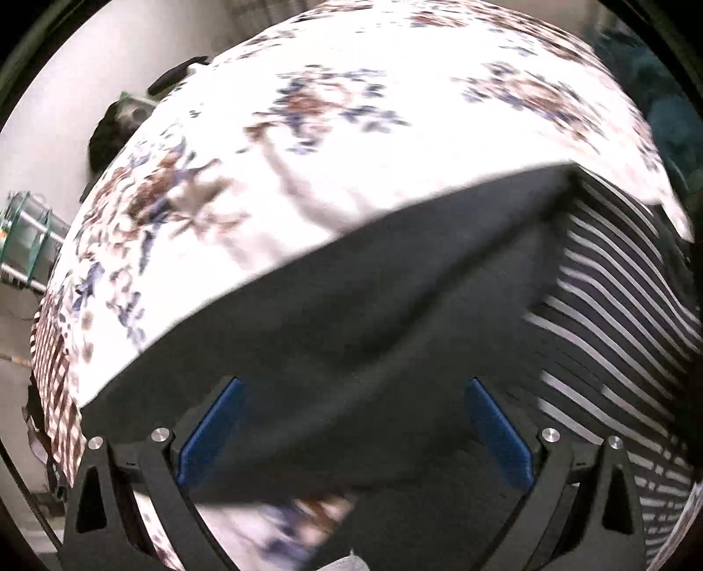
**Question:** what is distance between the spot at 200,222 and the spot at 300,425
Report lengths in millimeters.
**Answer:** 199

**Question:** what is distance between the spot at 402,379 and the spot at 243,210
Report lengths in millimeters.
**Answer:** 183

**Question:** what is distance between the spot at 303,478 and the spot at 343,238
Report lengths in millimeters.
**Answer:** 160

